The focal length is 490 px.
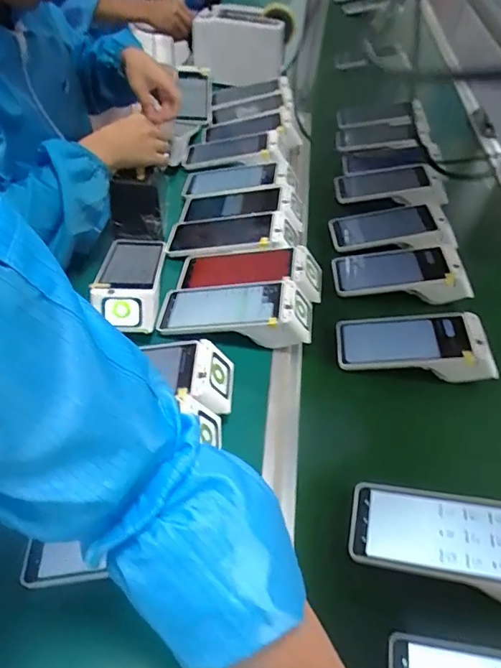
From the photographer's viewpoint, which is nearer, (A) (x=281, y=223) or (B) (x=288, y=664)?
(B) (x=288, y=664)

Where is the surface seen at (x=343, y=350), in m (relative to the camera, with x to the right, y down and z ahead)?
(0.124, 0.022, 0.645)

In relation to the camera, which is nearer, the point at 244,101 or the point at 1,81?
the point at 1,81

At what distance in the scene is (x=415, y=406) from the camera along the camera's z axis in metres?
0.695

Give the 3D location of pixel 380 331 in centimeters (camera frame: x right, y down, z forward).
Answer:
(17.8, -0.3, 66.3)

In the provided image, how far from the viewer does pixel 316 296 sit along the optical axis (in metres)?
0.674

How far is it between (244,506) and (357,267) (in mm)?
553

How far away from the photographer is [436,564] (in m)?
0.453

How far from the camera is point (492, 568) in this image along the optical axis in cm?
43.9

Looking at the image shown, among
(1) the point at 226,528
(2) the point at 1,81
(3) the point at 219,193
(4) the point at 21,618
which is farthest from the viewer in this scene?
(3) the point at 219,193

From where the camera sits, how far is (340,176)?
892 mm

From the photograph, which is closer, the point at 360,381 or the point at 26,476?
the point at 26,476

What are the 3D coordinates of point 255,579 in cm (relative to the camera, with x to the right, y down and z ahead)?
(0.3, 13.8, 27.3)

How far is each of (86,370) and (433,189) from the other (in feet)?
2.394

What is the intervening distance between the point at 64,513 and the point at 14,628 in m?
0.252

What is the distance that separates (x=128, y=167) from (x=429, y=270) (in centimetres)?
47.0

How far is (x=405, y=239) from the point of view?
29.24 inches

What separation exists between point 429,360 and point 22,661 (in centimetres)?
52.0

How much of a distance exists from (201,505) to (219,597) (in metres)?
0.049

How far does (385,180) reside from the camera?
2.757 feet

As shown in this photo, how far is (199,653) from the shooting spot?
10.69 inches

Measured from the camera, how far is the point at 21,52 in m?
0.663

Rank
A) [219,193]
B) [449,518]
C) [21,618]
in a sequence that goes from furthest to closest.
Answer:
[219,193]
[449,518]
[21,618]
